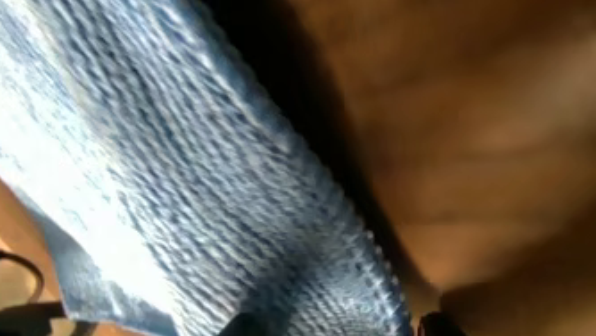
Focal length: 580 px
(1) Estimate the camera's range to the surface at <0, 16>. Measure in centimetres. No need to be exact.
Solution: 14 centimetres
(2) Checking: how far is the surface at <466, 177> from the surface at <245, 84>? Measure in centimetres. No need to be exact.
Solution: 3 centimetres
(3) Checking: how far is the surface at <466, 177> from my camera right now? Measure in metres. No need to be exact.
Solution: 0.07 metres
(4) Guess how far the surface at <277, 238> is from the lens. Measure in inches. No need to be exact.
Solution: 4 inches
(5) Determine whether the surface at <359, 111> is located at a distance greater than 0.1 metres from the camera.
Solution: No
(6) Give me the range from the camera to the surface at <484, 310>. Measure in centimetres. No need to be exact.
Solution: 8 centimetres
